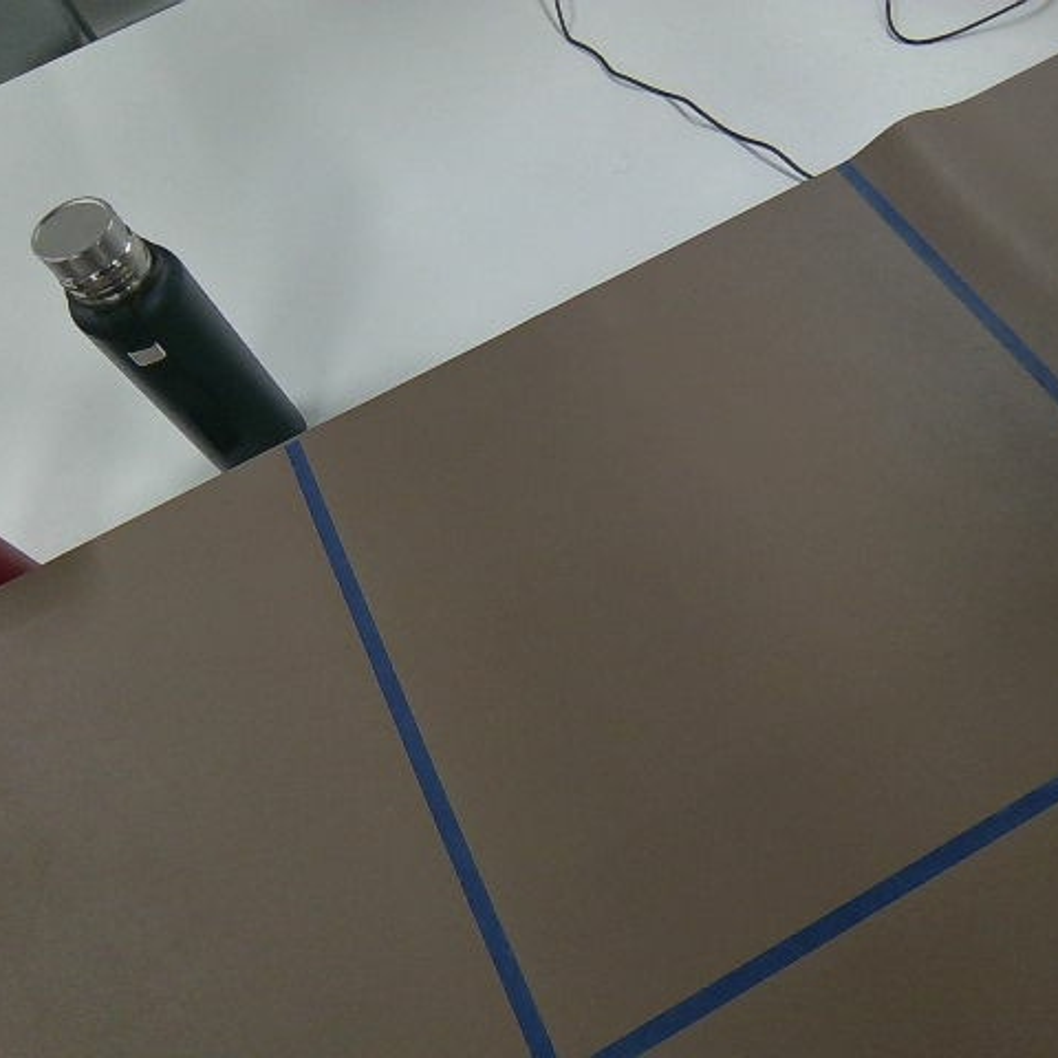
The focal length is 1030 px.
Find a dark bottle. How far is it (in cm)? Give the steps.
Pixel: (164, 329)
Opposite edges: (119, 371), (205, 296)
Apparent size = sqrt((205 - 119)**2 + (371 - 296)**2) = 114 px
Actual size ~ 6.9 cm
Distance = focal length * actual size / apparent size = 1030 * 6.9 / 114 = 62.3 cm
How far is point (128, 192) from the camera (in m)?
0.93
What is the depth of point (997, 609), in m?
0.53
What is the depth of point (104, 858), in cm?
52.9
